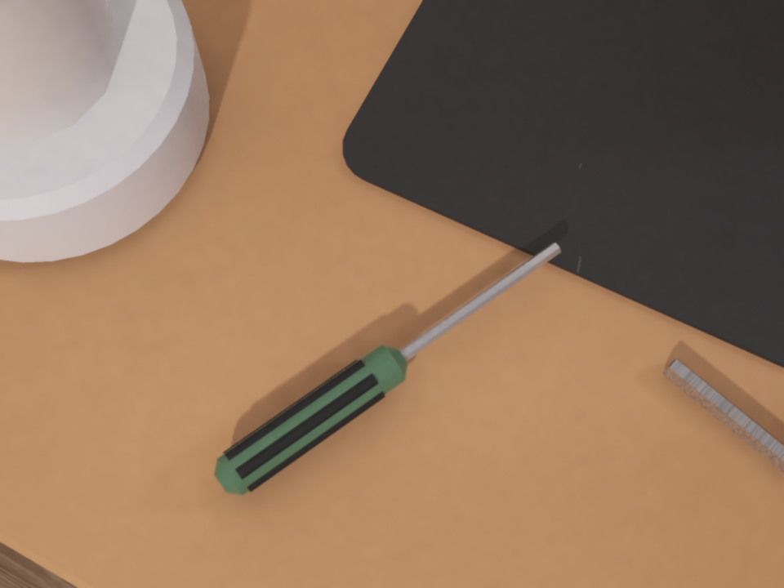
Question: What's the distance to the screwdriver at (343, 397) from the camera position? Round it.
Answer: It's 29 centimetres away.

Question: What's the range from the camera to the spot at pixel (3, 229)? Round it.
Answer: 29 centimetres or so.

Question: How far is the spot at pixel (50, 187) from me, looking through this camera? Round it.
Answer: Roughly 29 centimetres.

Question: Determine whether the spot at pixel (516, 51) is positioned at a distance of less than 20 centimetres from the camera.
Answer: No.

